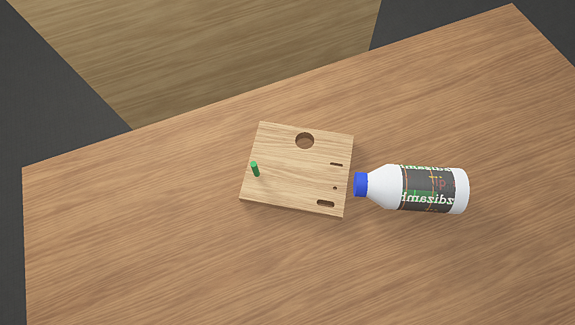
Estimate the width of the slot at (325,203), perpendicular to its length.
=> ~8 millimeters
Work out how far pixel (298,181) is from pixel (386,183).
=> ~107 millimeters
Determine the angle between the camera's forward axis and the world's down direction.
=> ~24°
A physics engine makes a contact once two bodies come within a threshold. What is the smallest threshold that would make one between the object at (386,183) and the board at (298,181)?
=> ~7 millimeters
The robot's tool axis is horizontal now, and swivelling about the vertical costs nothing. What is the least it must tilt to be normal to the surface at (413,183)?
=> ~80°
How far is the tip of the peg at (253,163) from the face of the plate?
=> ~33 millimeters
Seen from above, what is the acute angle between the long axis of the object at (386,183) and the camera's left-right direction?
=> ~5°
